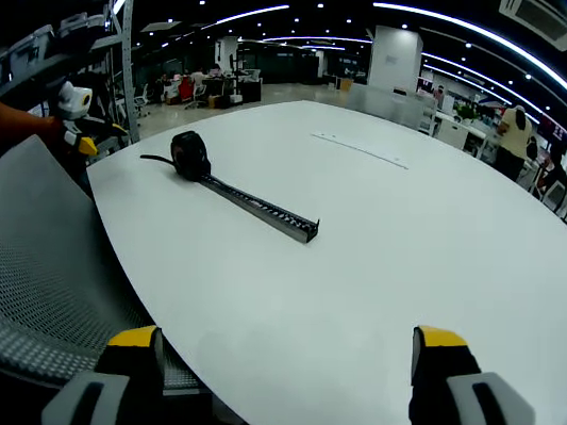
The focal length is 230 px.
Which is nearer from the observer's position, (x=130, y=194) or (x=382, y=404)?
(x=382, y=404)

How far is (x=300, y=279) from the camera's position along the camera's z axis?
0.238 metres

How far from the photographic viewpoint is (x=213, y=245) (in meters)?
0.273

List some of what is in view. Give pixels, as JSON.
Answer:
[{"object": "grey mesh seat", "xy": [31, 271]}]

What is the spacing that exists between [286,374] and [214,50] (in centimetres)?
724.4

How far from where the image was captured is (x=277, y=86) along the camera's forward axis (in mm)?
5793

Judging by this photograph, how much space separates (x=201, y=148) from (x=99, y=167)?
0.396 m

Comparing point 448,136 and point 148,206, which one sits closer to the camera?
point 148,206

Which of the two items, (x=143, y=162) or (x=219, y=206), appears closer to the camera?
(x=219, y=206)

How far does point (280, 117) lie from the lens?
812 millimetres

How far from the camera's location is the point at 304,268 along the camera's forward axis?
0.250 metres

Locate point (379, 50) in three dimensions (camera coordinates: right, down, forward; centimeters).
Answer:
(252.2, -442.6, 451.4)

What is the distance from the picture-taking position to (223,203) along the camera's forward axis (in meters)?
0.344

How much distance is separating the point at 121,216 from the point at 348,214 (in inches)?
14.80

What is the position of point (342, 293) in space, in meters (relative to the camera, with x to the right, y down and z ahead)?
(0.063, 0.086, 0.224)

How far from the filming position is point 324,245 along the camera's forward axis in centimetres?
28.1

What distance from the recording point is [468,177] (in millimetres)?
539

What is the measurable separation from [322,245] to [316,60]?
712.6 cm
